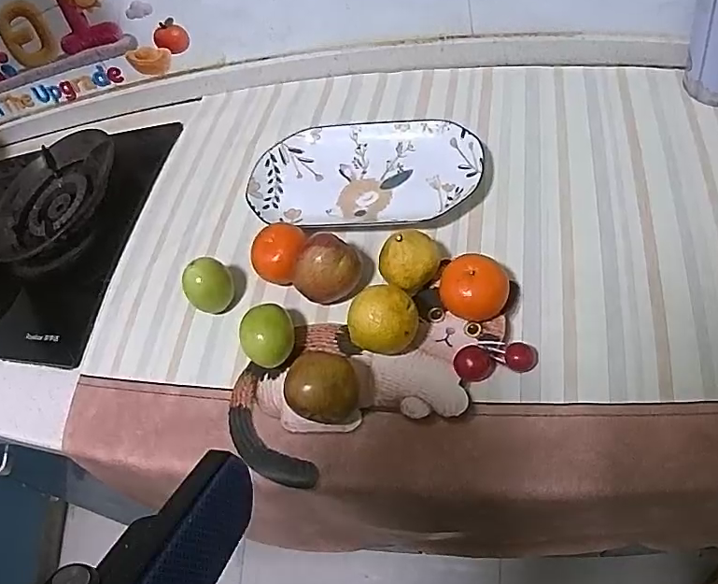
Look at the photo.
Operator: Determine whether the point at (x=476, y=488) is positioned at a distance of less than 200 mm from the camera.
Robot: No
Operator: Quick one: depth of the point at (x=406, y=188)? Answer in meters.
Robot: ~0.63 m
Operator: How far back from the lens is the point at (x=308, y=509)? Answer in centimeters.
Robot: ~52 cm
